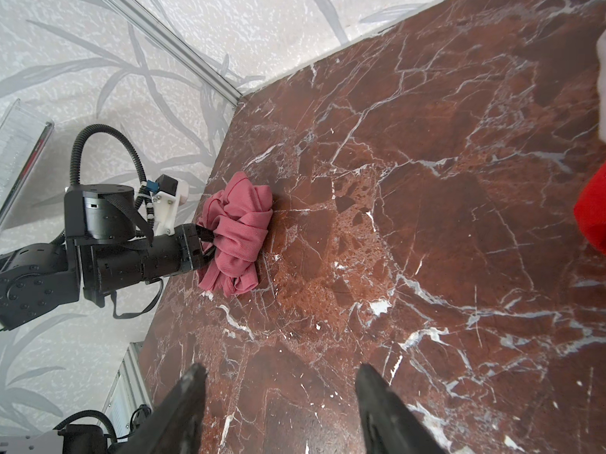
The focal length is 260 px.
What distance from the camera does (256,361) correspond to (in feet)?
1.14

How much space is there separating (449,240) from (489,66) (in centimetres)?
17.6

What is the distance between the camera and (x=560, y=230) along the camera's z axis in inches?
8.11

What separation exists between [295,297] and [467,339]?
0.19m

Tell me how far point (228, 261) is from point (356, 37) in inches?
17.15

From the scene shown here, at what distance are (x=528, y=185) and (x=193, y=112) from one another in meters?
0.74

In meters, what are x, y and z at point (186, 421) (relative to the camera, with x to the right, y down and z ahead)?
(-0.034, 0.054, 0.072)

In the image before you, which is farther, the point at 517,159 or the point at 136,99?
the point at 136,99

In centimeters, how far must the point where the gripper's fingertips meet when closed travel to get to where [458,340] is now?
18.9

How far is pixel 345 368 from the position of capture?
0.27 metres

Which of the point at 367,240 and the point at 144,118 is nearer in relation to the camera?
the point at 367,240

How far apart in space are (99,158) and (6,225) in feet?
0.72

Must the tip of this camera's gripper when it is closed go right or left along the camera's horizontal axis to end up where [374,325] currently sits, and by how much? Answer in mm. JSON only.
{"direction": "right", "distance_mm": 81}

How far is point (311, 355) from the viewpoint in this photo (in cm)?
29.9

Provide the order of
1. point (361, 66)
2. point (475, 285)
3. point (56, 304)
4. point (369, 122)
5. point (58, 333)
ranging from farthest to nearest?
1. point (58, 333)
2. point (361, 66)
3. point (369, 122)
4. point (56, 304)
5. point (475, 285)

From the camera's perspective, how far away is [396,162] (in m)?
0.31

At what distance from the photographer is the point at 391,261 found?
276 mm

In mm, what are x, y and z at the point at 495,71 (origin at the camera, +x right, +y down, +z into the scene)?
(188, -145, 276)

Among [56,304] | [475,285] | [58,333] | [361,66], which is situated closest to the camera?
[475,285]

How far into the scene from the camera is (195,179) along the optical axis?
0.73 metres

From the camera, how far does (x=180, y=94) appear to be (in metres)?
0.67

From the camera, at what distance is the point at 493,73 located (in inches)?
10.87

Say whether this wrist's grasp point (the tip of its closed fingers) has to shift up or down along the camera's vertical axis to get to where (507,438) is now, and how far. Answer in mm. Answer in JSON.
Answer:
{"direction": "down", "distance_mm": 82}

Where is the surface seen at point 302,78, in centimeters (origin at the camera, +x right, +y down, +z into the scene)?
(-0.4, -28.0, 51.8)

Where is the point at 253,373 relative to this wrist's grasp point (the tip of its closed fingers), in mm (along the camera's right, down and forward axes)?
(-58, 137, 250)

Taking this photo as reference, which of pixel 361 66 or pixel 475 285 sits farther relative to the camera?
pixel 361 66

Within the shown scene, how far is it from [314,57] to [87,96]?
51.4 cm
